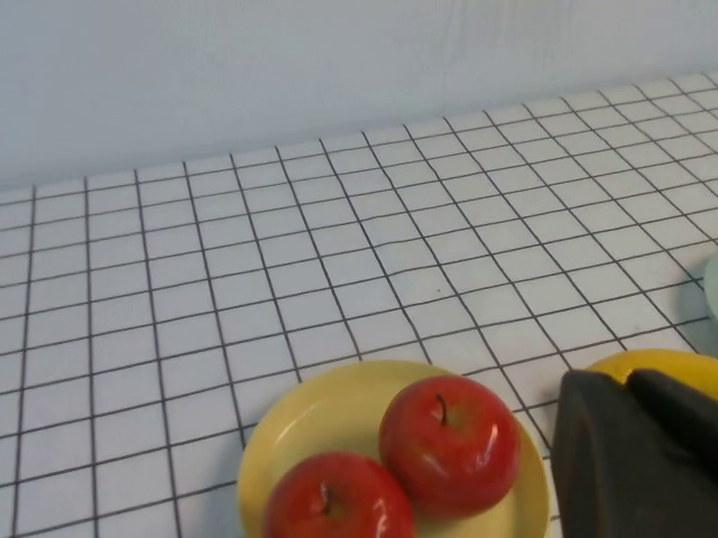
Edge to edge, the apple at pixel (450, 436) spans 7.5 cm.
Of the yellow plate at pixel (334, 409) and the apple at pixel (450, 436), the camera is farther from the yellow plate.
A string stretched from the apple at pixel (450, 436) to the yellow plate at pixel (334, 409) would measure 12.0 cm.
